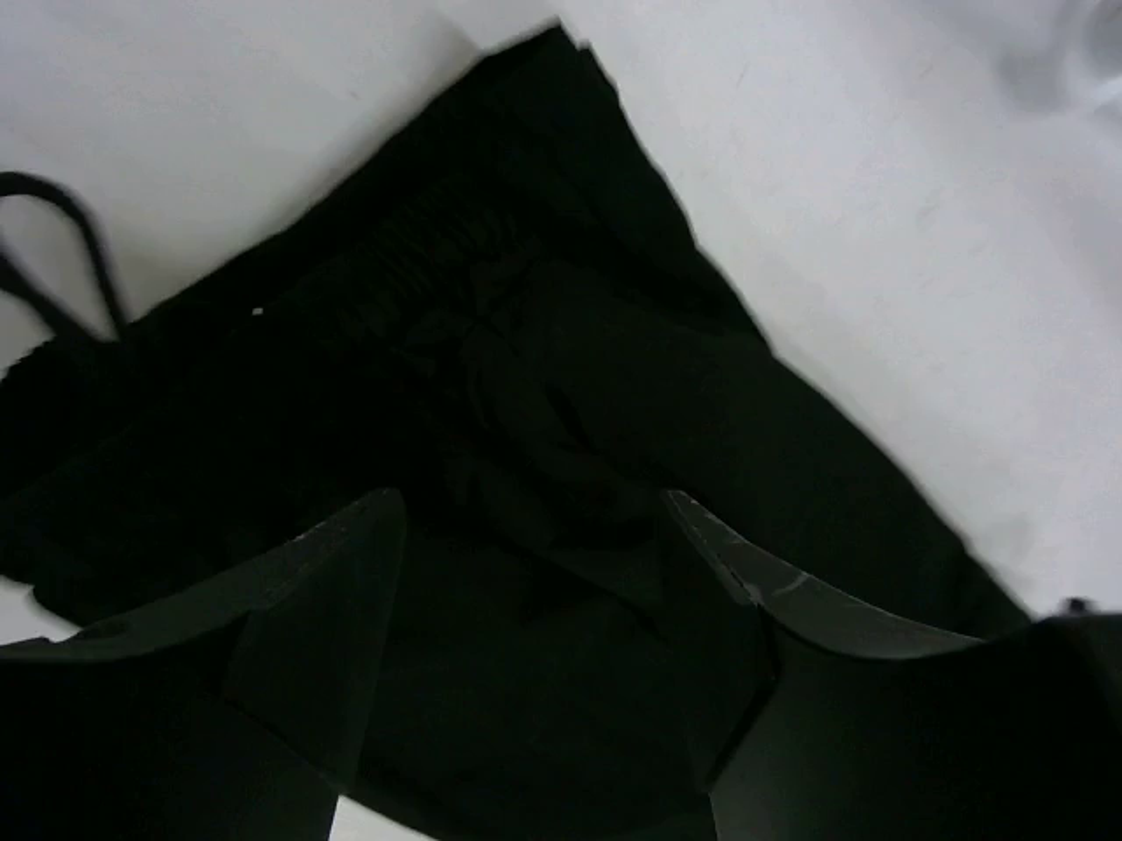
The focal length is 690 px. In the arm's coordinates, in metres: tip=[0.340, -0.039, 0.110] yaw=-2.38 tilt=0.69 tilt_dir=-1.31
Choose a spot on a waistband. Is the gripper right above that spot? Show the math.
Waistband: at (421, 307)
Spot straight below the gripper: (457, 414)
Gap right in the image ~ -0.009 m
Gap up in the image ~ 0.034 m
Image right, in the arm's axes = (cos(yaw), sin(yaw)) = (cos(-2.38), sin(-2.38)) = (-0.724, -0.690)
Image up, in the arm's axes = (-sin(yaw), cos(yaw)) = (0.690, -0.724)
Move = gap right * image right + gap up * image up = -0.009 * (-0.724, -0.690) + 0.034 * (0.690, -0.724) = (0.030, -0.018) m
New position = tip + move = (0.340, -0.039) + (0.030, -0.018) = (0.370, -0.057) m
Distance to move = sqrt(0.030**2 + (-0.018)**2) = 0.035 m
Lined up (within 0.02 m)? 0.035 >= 0.02, so no
